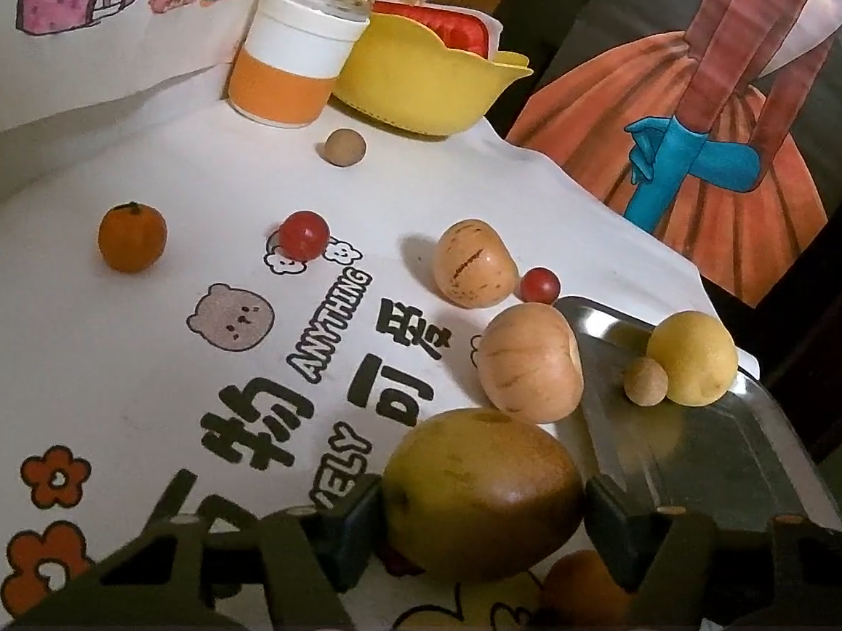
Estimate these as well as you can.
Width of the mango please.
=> approximately 2.2 inches
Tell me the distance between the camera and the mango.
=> approximately 5.3 inches
